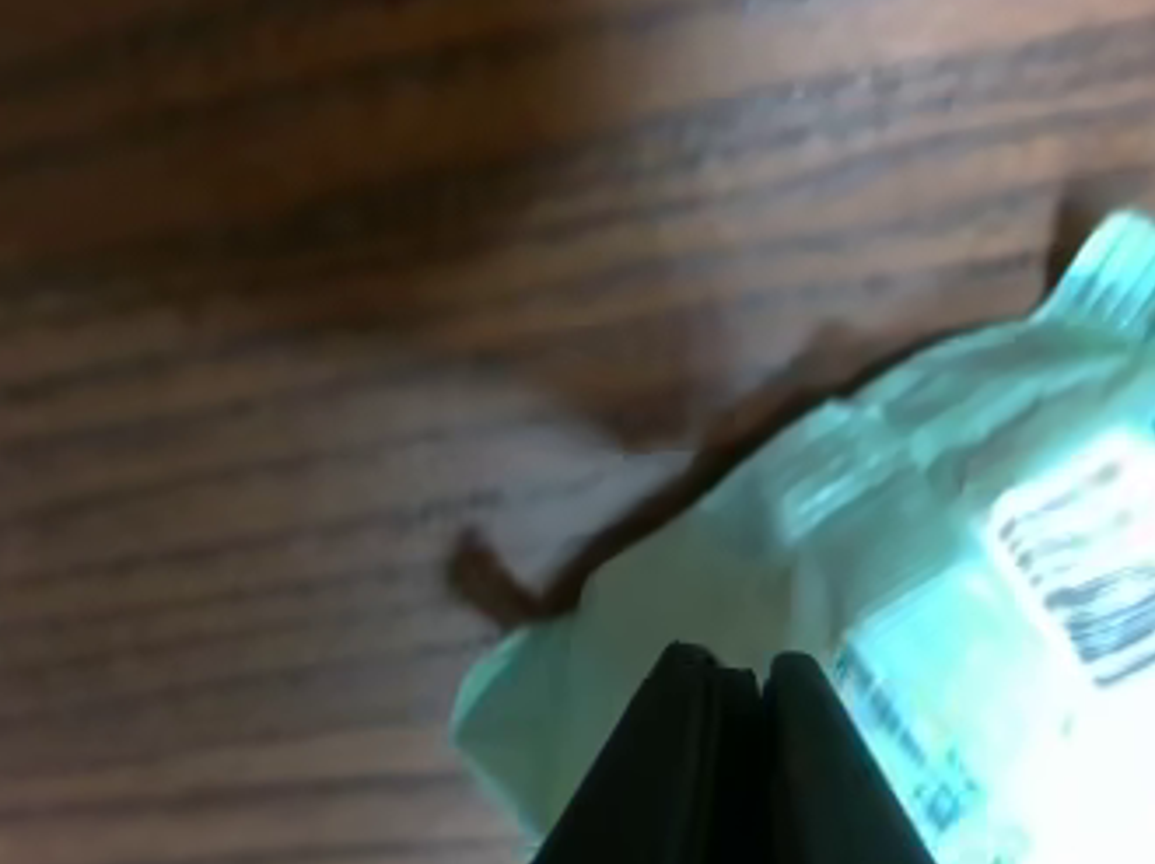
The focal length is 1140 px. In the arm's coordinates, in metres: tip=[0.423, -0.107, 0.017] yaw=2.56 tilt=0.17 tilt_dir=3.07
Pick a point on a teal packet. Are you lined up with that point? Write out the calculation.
Teal packet: at (1009, 533)
Where the gripper would land: (708, 613)
Offset right in the picture ≈ 0.026 m
Offset up in the picture ≈ 0.012 m
Picture right, in the arm's axes = (cos(yaw), sin(yaw)) = (cos(2.56), sin(2.56)) = (-0.836, 0.549)
Picture up, in the arm's axes = (-sin(yaw), cos(yaw)) = (-0.549, -0.836)
Move = offset right · picture right + offset up · picture up = 0.026 · (-0.836, 0.549) + 0.012 · (-0.549, -0.836) = (-0.028, 0.004) m
New position = tip + move = (0.423, -0.107) + (-0.028, 0.004) = (0.395, -0.103) m
Length of the move = √((-0.028)² + 0.004²) = 0.028 m
Lined up (within 0.02 m)? 0.028 ≥ 0.02, so no
